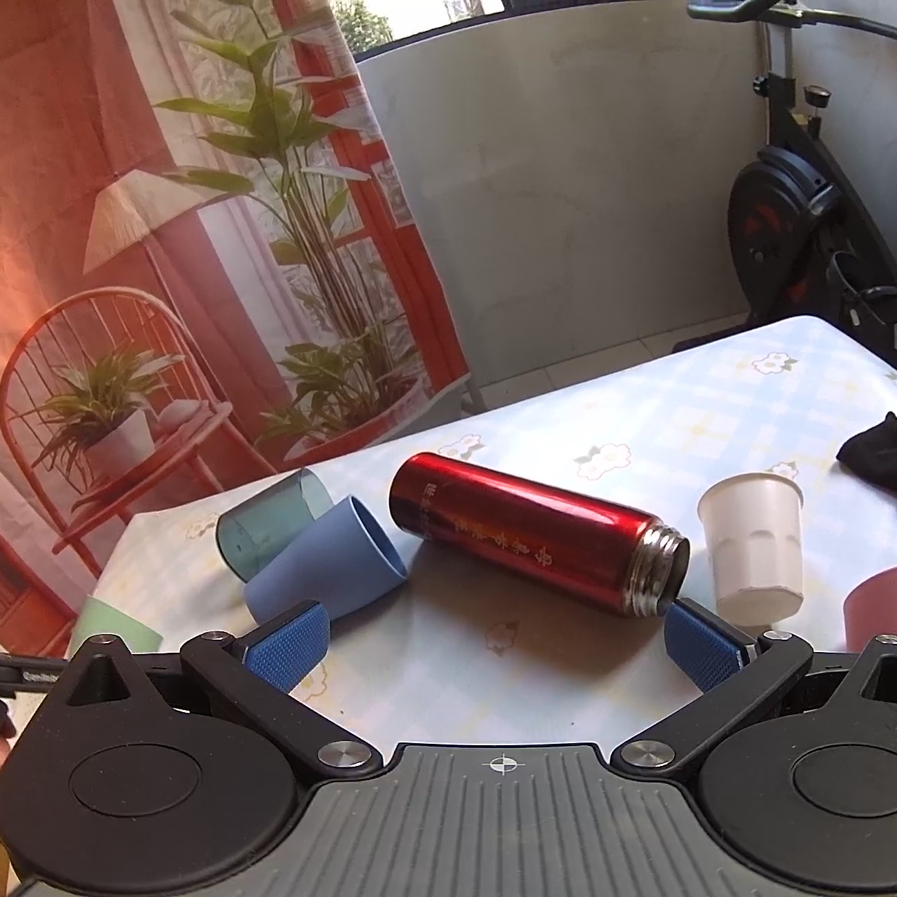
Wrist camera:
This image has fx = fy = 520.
Sweeping the blue cup at pixel (342, 562) closer to the white cup at pixel (748, 515): fingers go on which side of the blue cup at pixel (342, 562), left or right, in the camera view?
=> left
Suppose the camera faces due south. Is the blue cup at pixel (342, 562) on the east or west side of the white cup at pixel (748, 515)?
=> east
